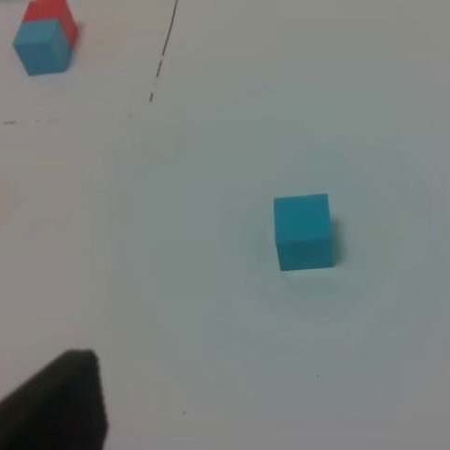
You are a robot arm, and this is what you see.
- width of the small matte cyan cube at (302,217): 4.0 cm
